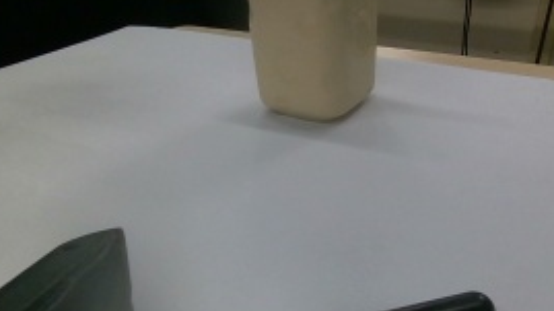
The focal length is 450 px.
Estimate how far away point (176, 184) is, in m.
0.30
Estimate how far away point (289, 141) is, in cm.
34.0
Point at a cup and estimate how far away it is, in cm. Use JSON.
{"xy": [312, 3], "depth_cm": 30.0}
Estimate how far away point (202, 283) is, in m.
0.22
